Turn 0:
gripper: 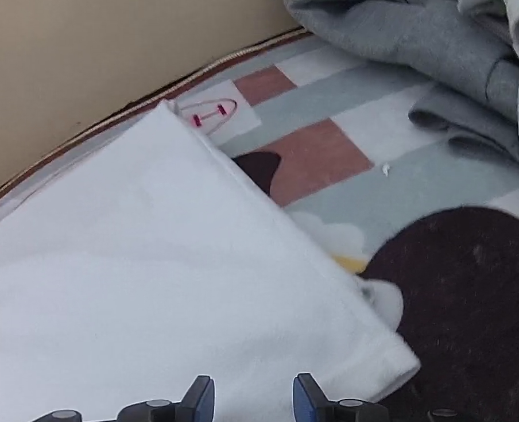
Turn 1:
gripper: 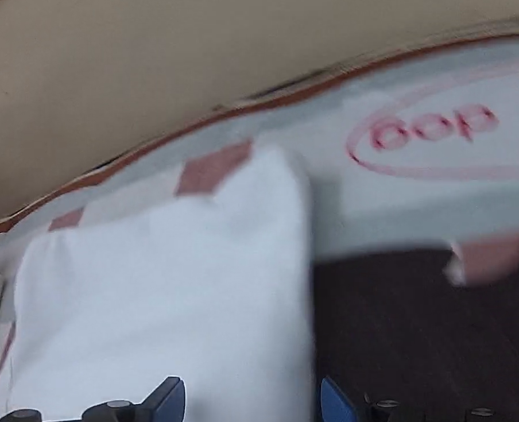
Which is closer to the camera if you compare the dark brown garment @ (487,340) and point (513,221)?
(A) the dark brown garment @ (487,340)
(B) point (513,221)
(A) the dark brown garment @ (487,340)
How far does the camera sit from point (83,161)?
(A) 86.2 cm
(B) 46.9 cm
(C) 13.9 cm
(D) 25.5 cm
(B) 46.9 cm
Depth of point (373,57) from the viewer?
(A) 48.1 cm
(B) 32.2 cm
(B) 32.2 cm
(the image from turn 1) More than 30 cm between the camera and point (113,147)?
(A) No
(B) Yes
(B) Yes
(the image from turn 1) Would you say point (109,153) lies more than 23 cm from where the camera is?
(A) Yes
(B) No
(A) Yes
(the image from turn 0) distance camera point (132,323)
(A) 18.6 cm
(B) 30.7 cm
(A) 18.6 cm
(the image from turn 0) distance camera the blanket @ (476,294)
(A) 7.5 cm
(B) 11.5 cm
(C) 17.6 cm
(C) 17.6 cm
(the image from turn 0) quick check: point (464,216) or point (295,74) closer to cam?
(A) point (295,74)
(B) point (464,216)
(B) point (464,216)
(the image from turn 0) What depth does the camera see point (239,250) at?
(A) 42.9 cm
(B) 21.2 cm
(B) 21.2 cm
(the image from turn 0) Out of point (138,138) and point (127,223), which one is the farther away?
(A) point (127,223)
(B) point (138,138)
(B) point (138,138)
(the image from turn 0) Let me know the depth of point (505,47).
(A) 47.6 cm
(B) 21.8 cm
(B) 21.8 cm
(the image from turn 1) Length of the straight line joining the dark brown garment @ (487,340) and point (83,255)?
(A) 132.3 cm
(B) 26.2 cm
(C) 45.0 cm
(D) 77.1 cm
(B) 26.2 cm
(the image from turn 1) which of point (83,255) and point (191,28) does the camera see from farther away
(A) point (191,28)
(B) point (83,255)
(A) point (191,28)
